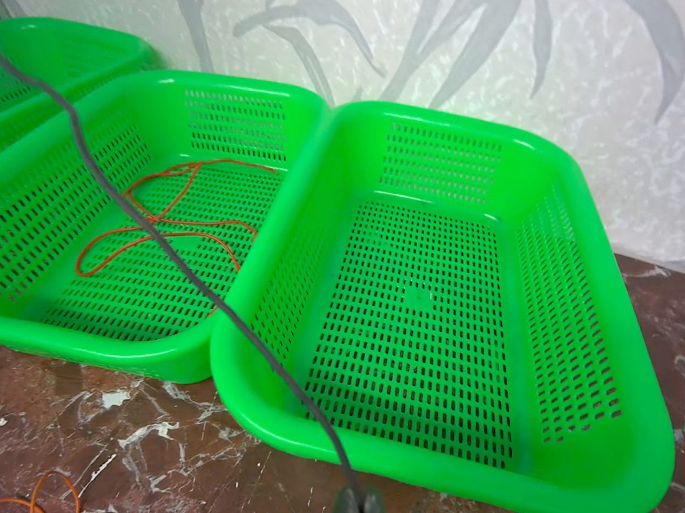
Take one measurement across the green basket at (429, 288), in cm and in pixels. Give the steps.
Real size ≈ 26.3 cm
Edge pixels: (254, 251), (647, 354)
Size in pixels = √((647 − 254)² + (354 − 251)²) = 406 px
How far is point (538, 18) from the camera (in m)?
0.36
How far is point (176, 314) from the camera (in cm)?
34.2
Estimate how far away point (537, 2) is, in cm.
35.8
